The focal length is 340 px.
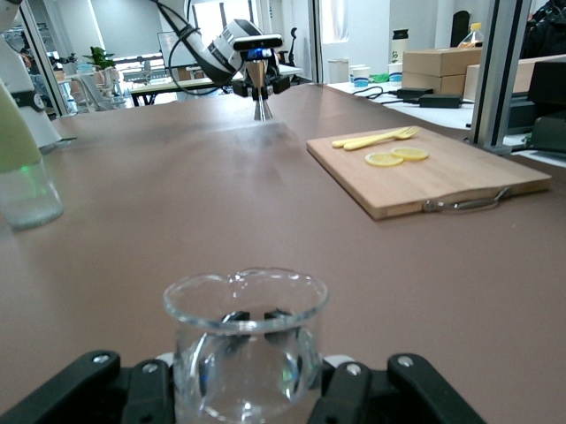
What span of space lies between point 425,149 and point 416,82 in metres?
0.738

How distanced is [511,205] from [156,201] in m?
0.478

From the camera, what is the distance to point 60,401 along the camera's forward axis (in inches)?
3.40

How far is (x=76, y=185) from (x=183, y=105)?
3.022ft

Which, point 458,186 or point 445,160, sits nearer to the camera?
point 458,186

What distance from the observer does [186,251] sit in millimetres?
379

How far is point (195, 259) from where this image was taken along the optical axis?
365 mm

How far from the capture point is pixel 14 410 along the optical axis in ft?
0.273

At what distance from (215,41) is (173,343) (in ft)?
2.265

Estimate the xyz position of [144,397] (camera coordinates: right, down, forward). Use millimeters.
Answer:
(-42, 55, 100)

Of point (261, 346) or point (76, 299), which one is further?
point (76, 299)

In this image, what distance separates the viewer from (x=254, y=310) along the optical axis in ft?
0.567

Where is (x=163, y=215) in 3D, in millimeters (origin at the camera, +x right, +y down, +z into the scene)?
(-168, 4, 470)

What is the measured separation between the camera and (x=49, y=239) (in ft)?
1.432

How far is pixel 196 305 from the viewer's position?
0.596ft

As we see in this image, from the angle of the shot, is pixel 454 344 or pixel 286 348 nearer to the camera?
pixel 286 348

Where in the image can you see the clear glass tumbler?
[246,341]

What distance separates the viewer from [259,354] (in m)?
0.111
